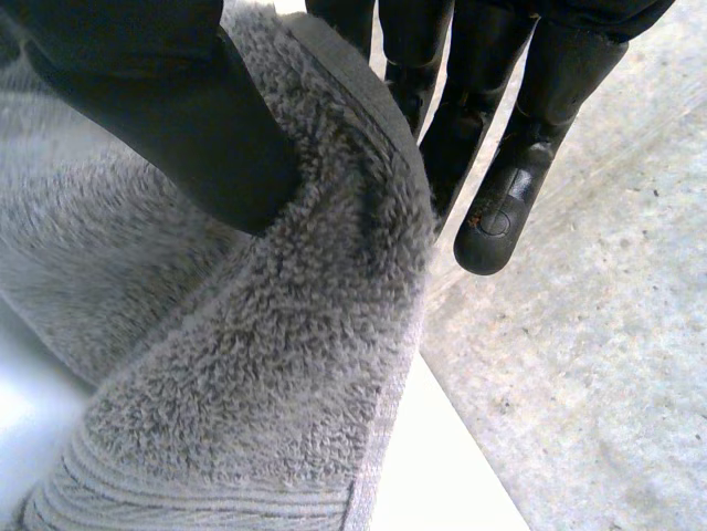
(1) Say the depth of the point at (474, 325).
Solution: 0.706 meters.
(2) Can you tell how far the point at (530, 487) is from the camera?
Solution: 0.639 meters.
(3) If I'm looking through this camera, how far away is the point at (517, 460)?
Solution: 0.652 meters.
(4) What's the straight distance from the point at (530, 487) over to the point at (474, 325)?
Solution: 0.248 meters.
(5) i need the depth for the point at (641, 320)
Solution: 0.592 meters.
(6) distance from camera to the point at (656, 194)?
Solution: 0.598 meters.
